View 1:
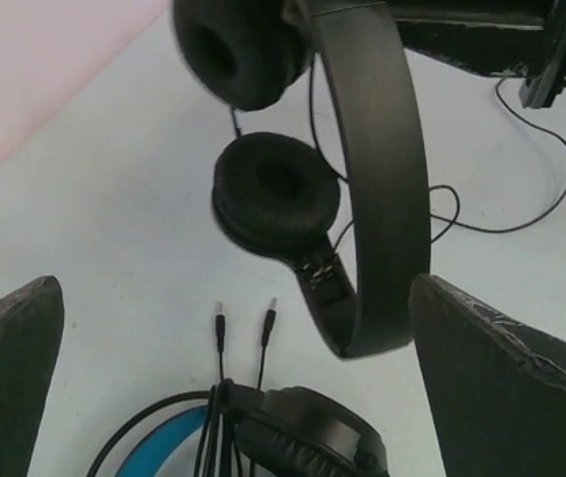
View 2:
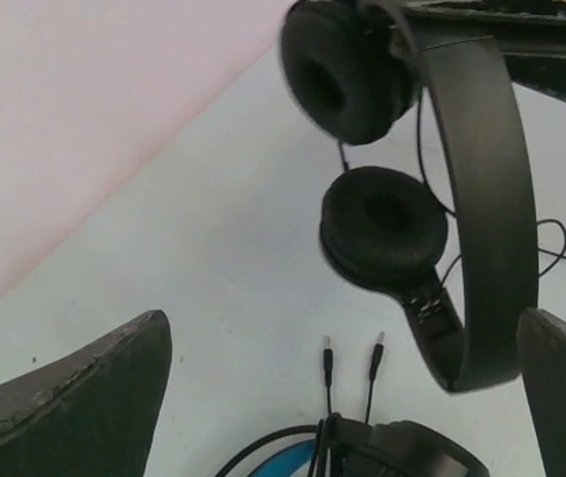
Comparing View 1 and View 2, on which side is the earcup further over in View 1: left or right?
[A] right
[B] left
[B] left

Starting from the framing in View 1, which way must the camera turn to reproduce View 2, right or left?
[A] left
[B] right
[A] left

